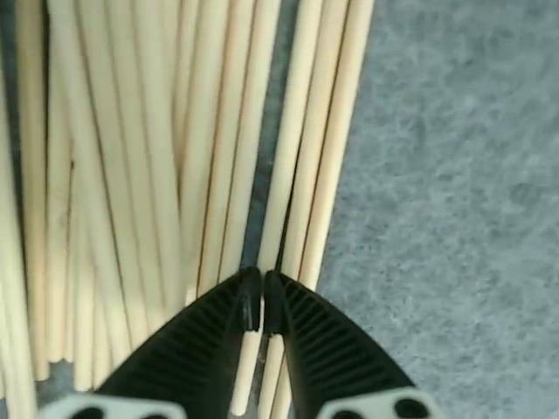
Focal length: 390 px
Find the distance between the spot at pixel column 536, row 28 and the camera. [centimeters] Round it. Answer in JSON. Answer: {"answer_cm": 9}
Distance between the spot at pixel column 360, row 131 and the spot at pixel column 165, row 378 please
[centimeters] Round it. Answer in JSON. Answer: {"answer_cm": 7}
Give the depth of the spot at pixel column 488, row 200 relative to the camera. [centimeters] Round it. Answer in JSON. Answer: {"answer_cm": 11}
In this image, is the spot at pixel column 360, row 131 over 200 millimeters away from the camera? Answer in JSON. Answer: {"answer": false}
